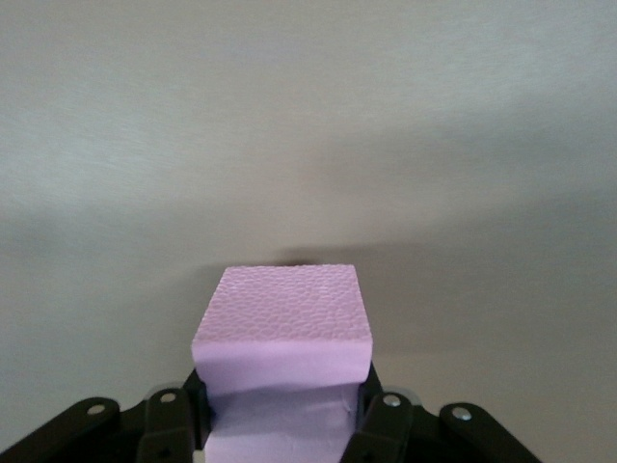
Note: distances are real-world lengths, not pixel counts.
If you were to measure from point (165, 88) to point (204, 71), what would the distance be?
0.02 meters

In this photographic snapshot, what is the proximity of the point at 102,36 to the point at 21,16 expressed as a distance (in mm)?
39

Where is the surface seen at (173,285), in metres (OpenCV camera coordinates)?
(-0.081, 0.029, 0.217)

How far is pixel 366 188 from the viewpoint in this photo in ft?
0.67

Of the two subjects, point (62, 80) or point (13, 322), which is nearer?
point (62, 80)

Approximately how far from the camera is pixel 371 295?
0.22 m

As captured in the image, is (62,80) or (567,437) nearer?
(62,80)

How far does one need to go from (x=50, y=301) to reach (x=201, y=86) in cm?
15.3

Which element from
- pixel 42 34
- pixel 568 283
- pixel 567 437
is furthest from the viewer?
pixel 567 437

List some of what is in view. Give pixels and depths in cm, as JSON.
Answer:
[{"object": "pink block", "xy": [281, 333], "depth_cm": 12.5}]

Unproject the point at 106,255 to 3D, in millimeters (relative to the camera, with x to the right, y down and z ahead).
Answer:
(-117, 11, 213)

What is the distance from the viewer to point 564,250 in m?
0.21

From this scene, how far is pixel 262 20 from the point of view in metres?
0.19

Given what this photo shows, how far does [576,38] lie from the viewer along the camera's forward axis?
18.9 cm

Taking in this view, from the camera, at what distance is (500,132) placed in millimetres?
199

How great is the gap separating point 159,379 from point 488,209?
0.22 metres

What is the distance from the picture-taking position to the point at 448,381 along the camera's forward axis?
0.23m

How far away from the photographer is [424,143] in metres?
0.20
